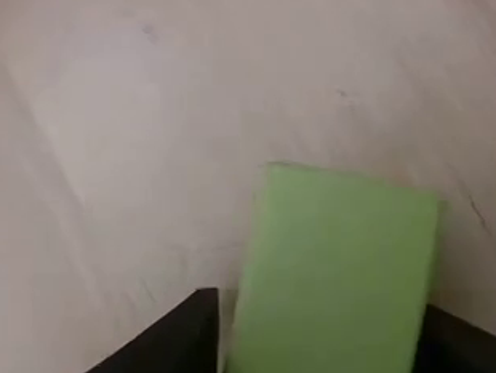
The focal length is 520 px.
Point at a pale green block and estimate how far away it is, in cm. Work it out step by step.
Location: (340, 264)
Edge pixels: (233, 332), (411, 367)
Apparent size = √((411 − 233)² + (367 − 332)²) = 181 px
Actual size ≈ 2.7 cm
Depth = focal length × actual size / apparent size = 520 × 2.7 / 181 = 7.8 cm
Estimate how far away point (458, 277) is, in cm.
10.4
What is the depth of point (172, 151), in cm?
11.5
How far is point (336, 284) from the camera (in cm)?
7.8
